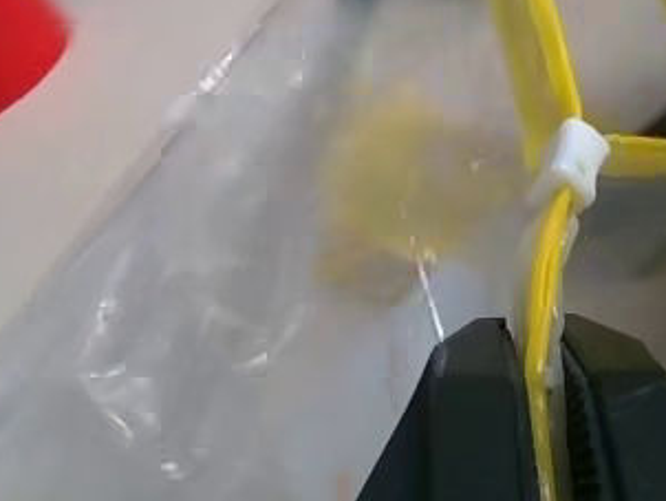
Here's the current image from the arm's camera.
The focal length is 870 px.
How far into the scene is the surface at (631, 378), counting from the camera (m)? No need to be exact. Around 0.07 m.
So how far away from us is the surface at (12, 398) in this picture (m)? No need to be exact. Around 0.23 m.
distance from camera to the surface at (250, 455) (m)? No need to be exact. Around 0.19 m.
